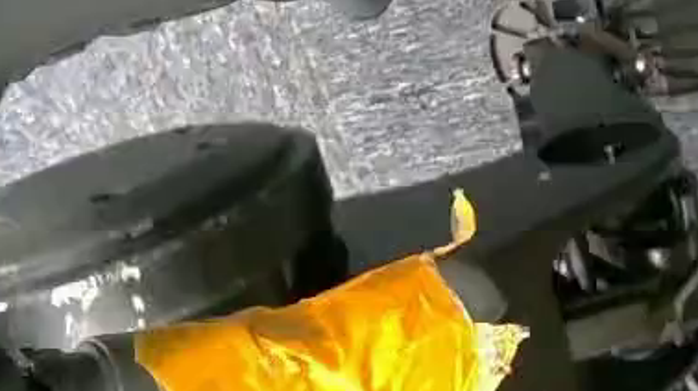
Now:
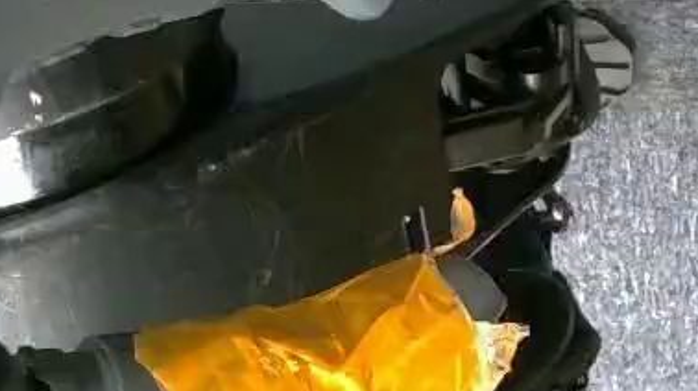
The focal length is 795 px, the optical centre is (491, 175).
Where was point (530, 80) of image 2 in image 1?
[656, 256]
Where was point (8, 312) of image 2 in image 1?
out of view
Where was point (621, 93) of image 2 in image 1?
out of view
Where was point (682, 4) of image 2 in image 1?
out of view
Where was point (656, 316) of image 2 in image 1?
out of view
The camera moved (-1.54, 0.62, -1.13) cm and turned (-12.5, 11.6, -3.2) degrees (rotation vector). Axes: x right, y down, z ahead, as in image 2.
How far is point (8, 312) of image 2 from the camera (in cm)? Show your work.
Match in image 1: out of view, so can't triangulate
Estimated depth ≈ 18.5 cm
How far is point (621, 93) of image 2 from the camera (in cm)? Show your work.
Match in image 1: out of view, so can't triangulate
Estimated depth ≈ 74.2 cm
